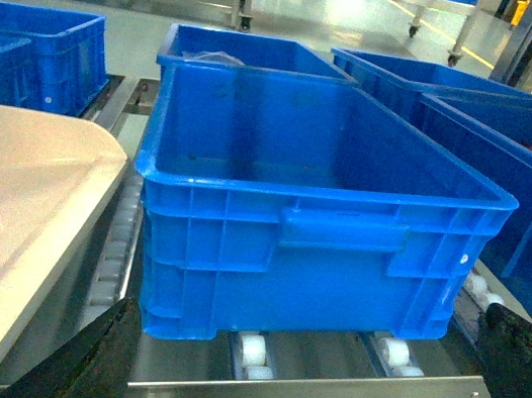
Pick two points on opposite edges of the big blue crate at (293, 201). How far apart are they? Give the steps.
True size ≈ 32.2 cm
Endpoints: (144, 202), (515, 200)
Size in pixels = sqrt((515 - 144)^2 + (202 - 200)^2) = 371 px
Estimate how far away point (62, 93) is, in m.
0.760
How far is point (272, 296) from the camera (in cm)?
36.8
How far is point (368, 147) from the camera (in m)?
0.638
